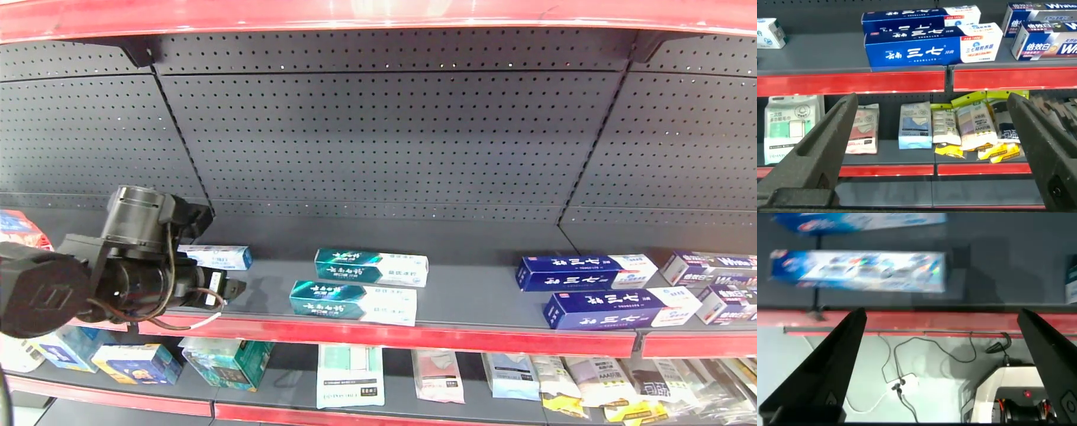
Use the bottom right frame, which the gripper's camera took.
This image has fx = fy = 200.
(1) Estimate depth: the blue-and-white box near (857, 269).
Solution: The blue-and-white box near (857, 269) sits about 8.5 inches away.
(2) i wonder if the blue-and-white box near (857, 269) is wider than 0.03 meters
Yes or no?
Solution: Yes.
